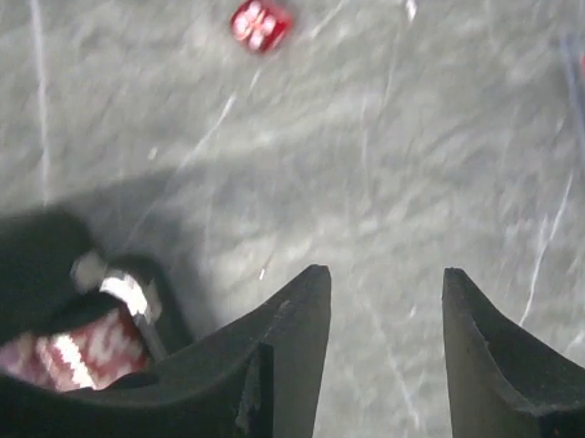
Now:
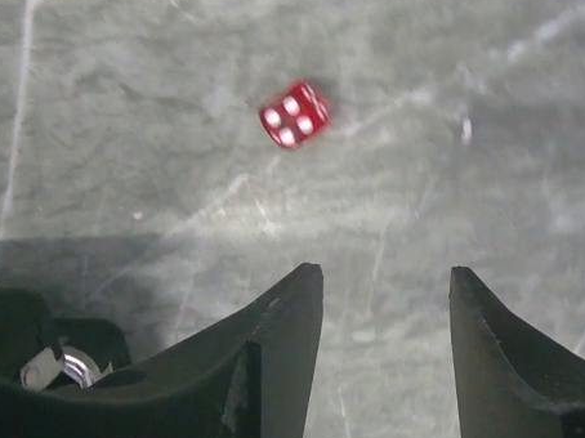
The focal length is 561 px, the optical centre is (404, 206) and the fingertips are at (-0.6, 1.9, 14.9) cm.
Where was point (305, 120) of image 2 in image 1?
[269, 21]
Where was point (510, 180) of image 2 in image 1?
[461, 46]
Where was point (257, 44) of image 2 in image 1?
out of view
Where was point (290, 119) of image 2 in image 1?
[256, 22]
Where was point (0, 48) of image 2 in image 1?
[16, 31]
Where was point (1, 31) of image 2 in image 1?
[15, 16]
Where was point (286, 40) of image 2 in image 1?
out of view
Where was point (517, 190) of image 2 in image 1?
[469, 53]
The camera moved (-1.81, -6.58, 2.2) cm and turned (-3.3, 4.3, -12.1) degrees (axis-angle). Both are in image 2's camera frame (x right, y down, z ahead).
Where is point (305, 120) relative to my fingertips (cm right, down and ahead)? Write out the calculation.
In image 1: (269, 21)
Lens distortion: small
With the camera's turn undone = (269, 21) rotated by (3.3, -4.3, 12.1) degrees = (268, -49)
Disparity in y = -49 − 120 = -169 px
Pixels from centre = -49 − 206 = -255 px
Depth = (focal length × move down − pixels from centre × move ahead) ÷ disparity = (561 × (-6.58) − (-255) × 2.2) ÷ (-169) = (-3691.38 − (-561)) ÷ (-169) = -3130.38 ÷ (-169) = 18.5 cm
Right of the camera = (x − centre x) × depth ÷ focal length = (305 − 404) × 18.5 ÷ 561 = -3.3 cm
Down from the camera = (y − centre y) × depth ÷ focal length = (120 − 206) × 18.5 ÷ 561 = -2.8 cm
Offset = (right, down, depth) − fingertips = (-3.3, -2.8, 18.5) − (-0.6, 1.9, 14.9) = (-2.7, -4.7, 3.6) cm
Would the fingertips close on that exact spot? no
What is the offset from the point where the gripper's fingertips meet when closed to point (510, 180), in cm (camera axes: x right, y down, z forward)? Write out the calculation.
In image 1: (461, 46)
Lens distortion: small
With the camera's turn undone = (461, 46) rotated by (3.3, -4.3, 12.1) degrees = (456, 23)
Disparity in y = 23 − 180 = -157 px
Pixels from centre = 23 − 206 = -183 px
Depth = (focal length × move down − pixels from centre × move ahead) ÷ disparity = (561 × (-6.58) − (-183) × 2.2) ÷ (-157) = (-3691.38 − (-402.6)) ÷ (-157) = -3288.78 ÷ (-157) = 20.9 cm
Right of the camera = (x − centre x) × depth ÷ focal length = (510 − 404) × 20.9 ÷ 561 = 3.9 cm
Down from the camera = (y − centre y) × depth ÷ focal length = (180 − 206) × 20.9 ÷ 561 = -1.0 cm
Offset = (right, down, depth) − fingertips = (3.9, -1.0, 20.9) − (-0.6, 1.9, 14.9) = (4.5, -2.9, 6.0) cm
Would the fingertips close on that exact spot? no
